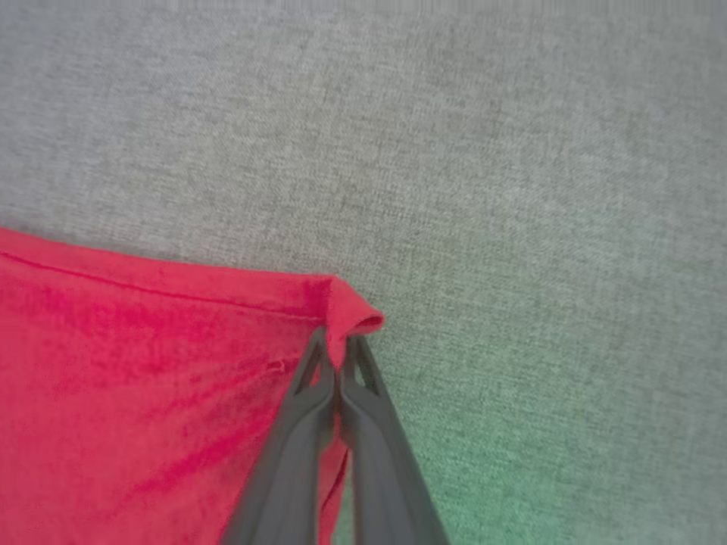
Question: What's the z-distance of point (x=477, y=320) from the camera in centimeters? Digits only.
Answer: 11.2

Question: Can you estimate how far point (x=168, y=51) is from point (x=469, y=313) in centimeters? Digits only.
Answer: 13.3

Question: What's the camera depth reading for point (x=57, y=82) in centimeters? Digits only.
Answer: 11.9

